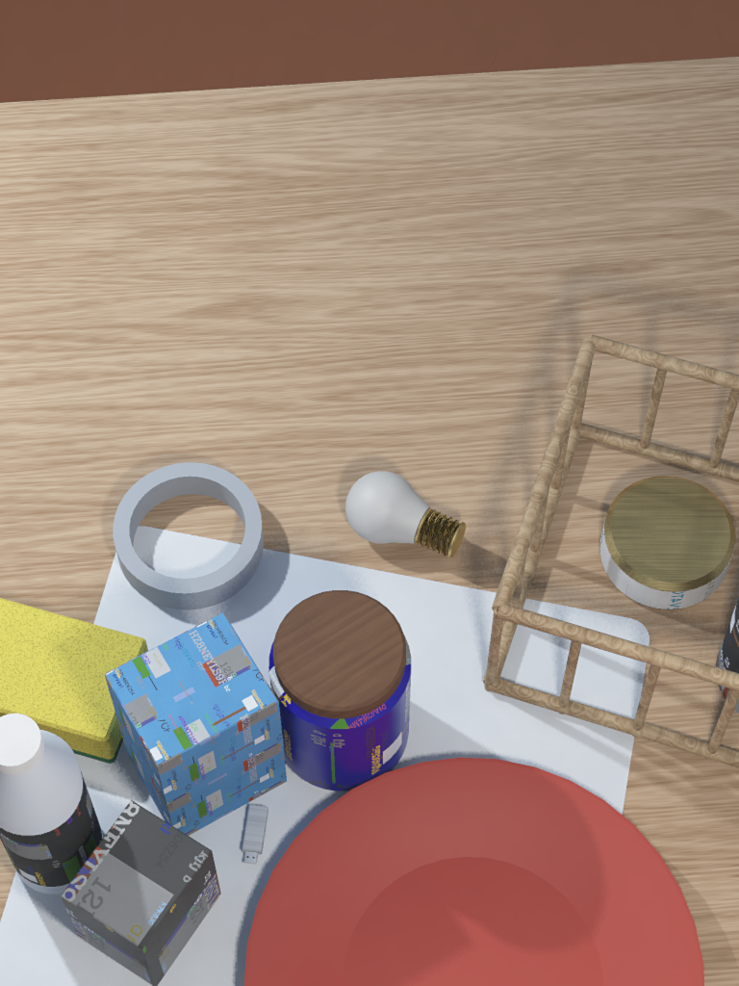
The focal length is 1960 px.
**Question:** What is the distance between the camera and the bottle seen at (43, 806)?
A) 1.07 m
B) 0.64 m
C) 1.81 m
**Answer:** A

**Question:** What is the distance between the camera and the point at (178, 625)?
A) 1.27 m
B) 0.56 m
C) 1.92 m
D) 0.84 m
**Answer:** A

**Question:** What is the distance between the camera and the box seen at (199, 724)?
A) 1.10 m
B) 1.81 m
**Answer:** A

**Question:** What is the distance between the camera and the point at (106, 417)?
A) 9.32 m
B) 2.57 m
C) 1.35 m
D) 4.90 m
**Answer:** C

